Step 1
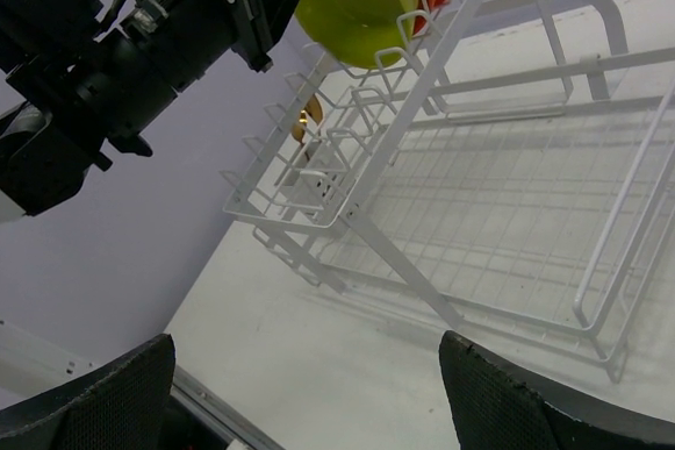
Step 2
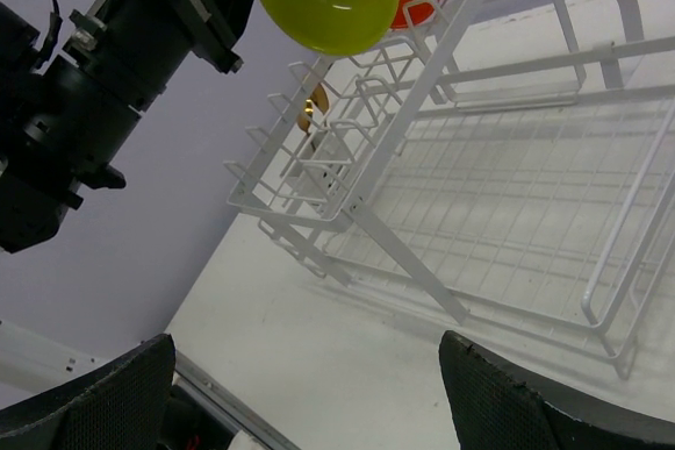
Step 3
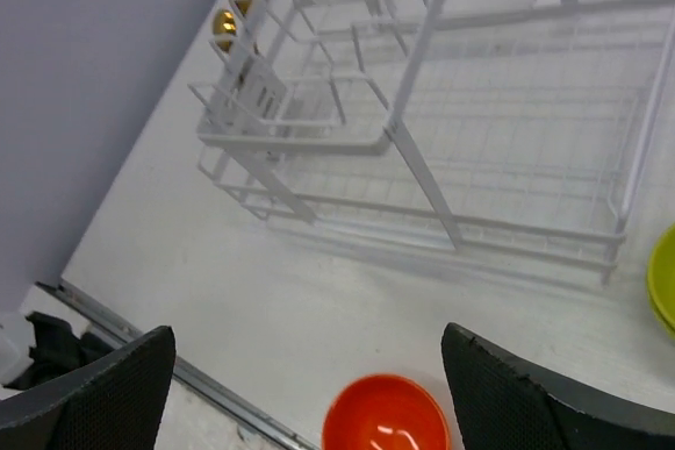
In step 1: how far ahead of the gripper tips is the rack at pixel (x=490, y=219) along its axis The remaining forward travel before the fingers are even with the rack at pixel (x=490, y=219) is 12.0 inches.
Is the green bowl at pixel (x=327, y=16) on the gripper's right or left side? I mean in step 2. Aligning the TCP with the green bowl at pixel (x=327, y=16) requires a shift to the right.
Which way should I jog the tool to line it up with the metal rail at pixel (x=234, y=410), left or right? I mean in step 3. To bring the tool in line with the metal rail at pixel (x=234, y=410), nudge it left.
